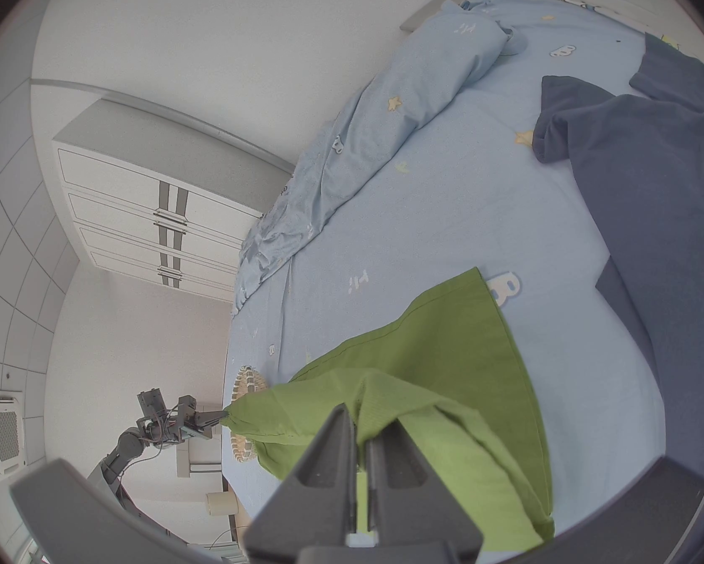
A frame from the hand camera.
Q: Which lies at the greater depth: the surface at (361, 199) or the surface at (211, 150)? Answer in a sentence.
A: The surface at (211, 150) is the more distant one.
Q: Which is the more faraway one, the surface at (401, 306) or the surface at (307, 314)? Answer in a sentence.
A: The farther one is the surface at (307, 314).
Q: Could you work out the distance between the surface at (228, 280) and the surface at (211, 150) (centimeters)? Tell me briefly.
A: Just about 118 centimetres.
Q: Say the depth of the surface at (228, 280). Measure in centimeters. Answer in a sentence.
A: It's about 192 centimetres away.
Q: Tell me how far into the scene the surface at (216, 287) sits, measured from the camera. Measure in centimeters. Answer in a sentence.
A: It's 203 centimetres away.
